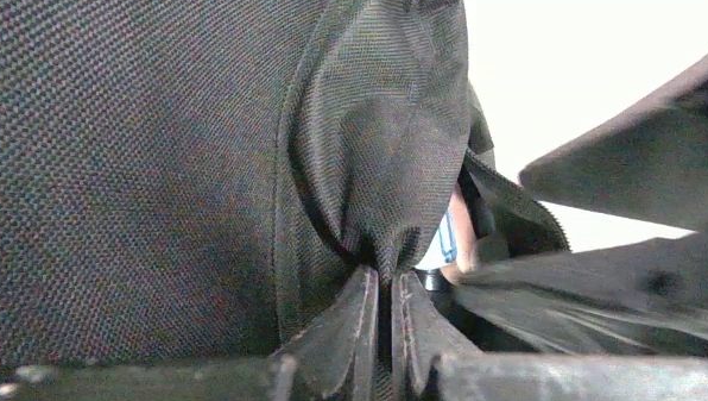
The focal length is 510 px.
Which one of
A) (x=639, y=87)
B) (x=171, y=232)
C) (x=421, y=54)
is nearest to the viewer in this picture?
(x=171, y=232)

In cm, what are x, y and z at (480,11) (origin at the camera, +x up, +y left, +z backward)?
(12.4, -8.3, -33.4)

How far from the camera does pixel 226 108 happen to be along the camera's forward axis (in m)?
0.134

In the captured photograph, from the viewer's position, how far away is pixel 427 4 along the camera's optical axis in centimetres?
17.3

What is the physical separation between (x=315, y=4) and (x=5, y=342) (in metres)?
0.112

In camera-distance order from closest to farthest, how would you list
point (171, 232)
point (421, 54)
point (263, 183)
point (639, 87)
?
point (171, 232) < point (263, 183) < point (421, 54) < point (639, 87)

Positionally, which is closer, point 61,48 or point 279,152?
point 61,48

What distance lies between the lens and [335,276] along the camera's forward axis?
0.159 m

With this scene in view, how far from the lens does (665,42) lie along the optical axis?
32.0 cm

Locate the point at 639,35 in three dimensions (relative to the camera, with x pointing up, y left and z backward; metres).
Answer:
(0.107, -0.186, -0.322)

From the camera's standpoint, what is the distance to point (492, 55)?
0.332 metres

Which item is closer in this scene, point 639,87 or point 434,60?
point 434,60

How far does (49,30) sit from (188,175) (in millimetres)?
40

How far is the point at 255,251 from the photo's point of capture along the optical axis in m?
0.146

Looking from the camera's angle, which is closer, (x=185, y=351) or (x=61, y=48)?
(x=61, y=48)

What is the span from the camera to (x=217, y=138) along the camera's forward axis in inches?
5.20

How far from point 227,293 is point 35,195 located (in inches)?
2.09

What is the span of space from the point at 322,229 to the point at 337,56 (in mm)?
52

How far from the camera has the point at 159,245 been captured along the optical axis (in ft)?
0.395

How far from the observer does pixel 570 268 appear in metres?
0.115

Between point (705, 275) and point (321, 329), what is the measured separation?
0.067 metres

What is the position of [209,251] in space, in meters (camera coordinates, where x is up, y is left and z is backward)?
(-0.013, 0.036, -0.132)

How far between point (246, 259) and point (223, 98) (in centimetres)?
4.3
